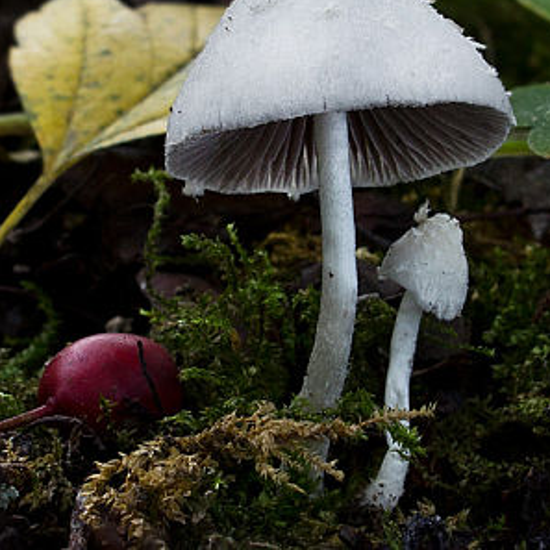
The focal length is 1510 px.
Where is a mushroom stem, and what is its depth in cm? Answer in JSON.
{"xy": [334, 263], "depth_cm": 10.5}
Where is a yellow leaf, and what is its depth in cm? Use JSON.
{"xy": [102, 69], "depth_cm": 13.3}
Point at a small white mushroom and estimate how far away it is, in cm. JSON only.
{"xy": [330, 104], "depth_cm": 9.4}
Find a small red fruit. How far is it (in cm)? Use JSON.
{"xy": [106, 382], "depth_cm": 10.3}
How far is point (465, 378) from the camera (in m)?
0.11
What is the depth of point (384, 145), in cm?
12.0
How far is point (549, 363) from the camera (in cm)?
11.4
